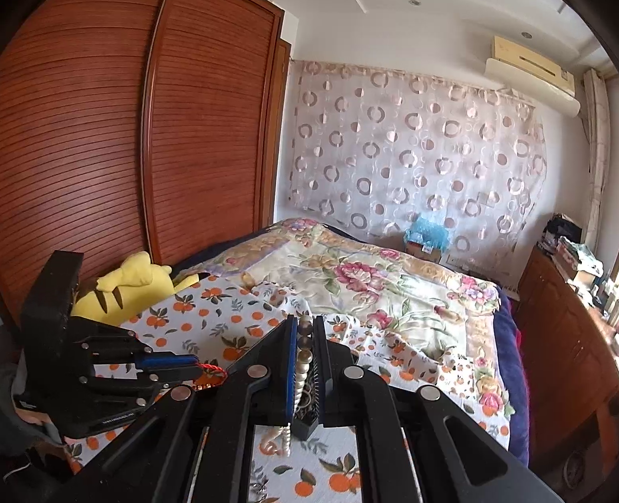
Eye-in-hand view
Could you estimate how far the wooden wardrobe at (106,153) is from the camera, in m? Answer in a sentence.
The wooden wardrobe at (106,153) sits about 0.59 m away.
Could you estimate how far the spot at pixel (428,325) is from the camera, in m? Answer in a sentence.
The spot at pixel (428,325) sits about 0.88 m away.
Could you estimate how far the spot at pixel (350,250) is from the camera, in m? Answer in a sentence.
The spot at pixel (350,250) sits about 1.41 m away.
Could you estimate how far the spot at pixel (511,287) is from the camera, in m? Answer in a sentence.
The spot at pixel (511,287) sits about 1.61 m away.
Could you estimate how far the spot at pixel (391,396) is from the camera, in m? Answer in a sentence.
The spot at pixel (391,396) sits about 0.06 m away.
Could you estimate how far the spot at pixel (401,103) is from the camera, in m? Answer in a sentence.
The spot at pixel (401,103) sits about 1.64 m away.
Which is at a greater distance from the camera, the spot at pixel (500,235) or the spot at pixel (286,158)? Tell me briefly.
The spot at pixel (286,158), I'd say.
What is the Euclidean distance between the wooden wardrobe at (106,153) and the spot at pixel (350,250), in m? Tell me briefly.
1.30 m
